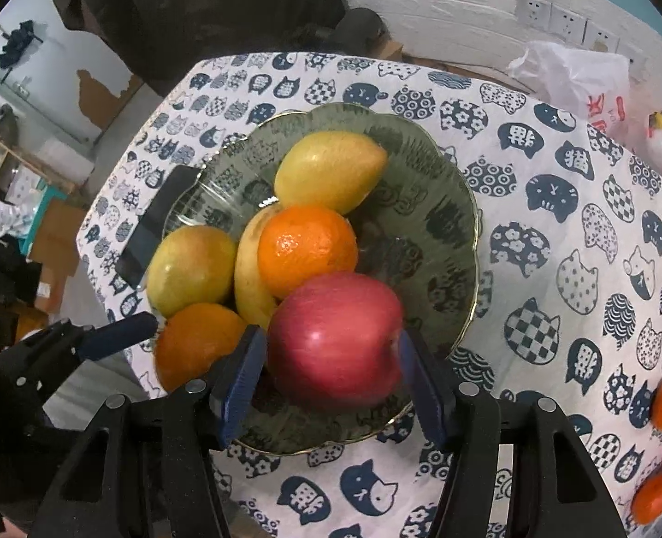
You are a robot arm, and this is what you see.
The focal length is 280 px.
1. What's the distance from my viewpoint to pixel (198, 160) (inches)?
I'd estimate 12.2 inches.
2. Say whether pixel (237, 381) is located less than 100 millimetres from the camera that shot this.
Yes
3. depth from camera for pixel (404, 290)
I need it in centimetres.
Looks like 18.1 centimetres.
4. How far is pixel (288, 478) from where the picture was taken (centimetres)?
15.6 centimetres, roughly.
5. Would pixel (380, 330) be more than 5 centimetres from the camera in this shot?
Yes
